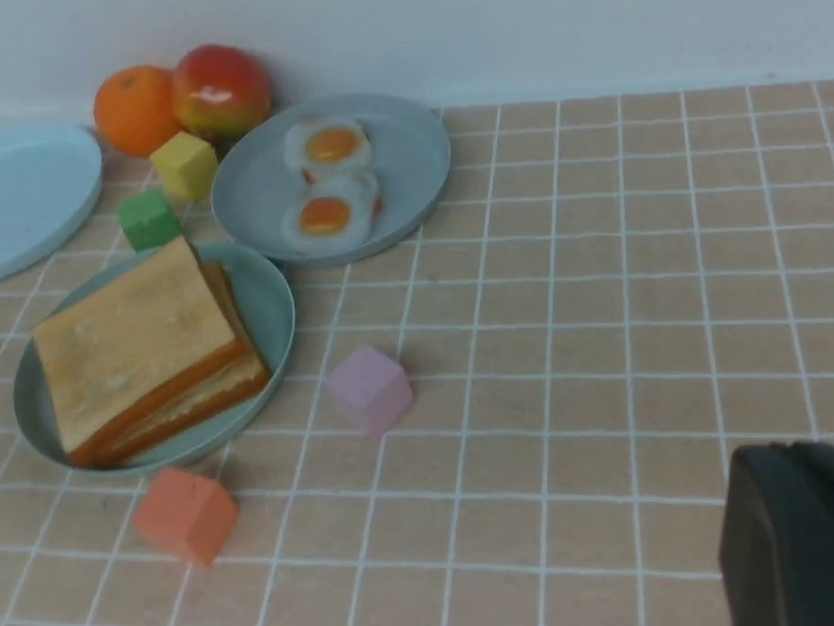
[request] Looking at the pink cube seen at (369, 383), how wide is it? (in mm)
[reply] 43 mm
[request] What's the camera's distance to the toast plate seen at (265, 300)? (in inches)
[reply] 23 in
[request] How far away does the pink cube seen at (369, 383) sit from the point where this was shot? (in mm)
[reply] 485 mm
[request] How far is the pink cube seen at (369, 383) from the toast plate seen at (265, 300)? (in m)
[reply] 0.14 m
